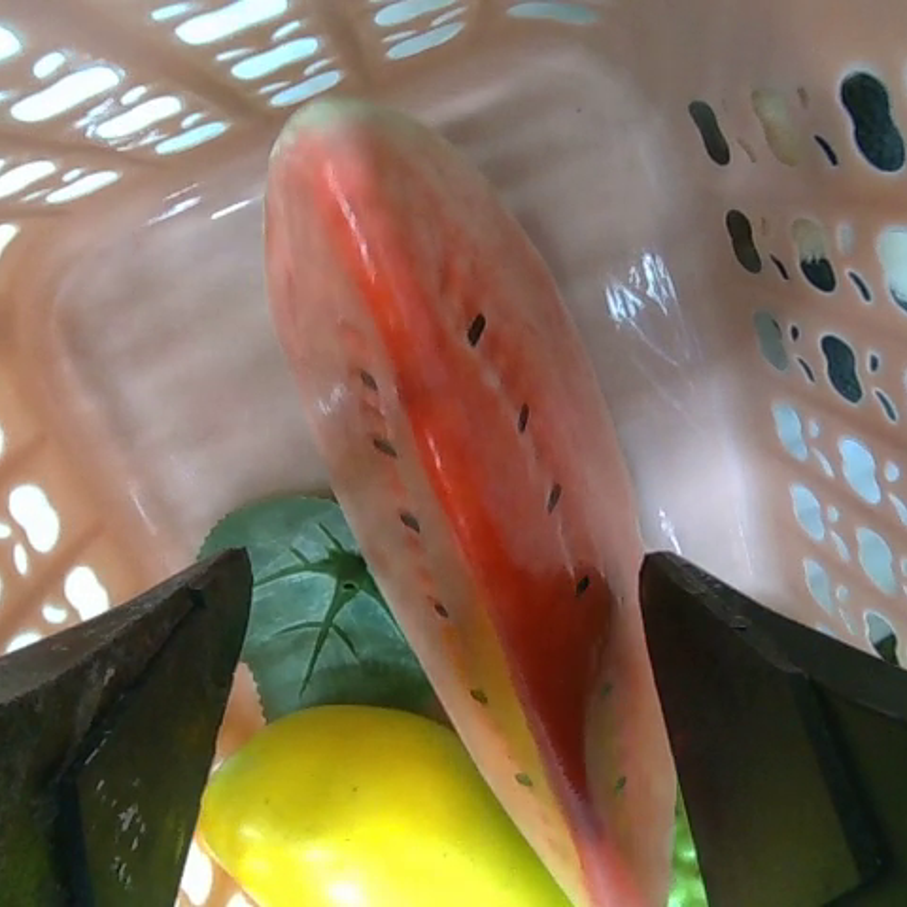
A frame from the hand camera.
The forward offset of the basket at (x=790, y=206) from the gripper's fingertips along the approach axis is 3.4 cm.
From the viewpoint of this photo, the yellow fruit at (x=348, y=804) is 16.9 cm away.
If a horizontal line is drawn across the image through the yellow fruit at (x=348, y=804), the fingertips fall above it.
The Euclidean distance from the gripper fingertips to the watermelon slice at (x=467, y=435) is 5.3 cm.
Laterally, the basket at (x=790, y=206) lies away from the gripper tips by 6.0 cm to the right.
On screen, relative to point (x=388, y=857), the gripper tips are higher.
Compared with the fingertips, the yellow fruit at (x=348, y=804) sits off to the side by 2.3 cm to the left.
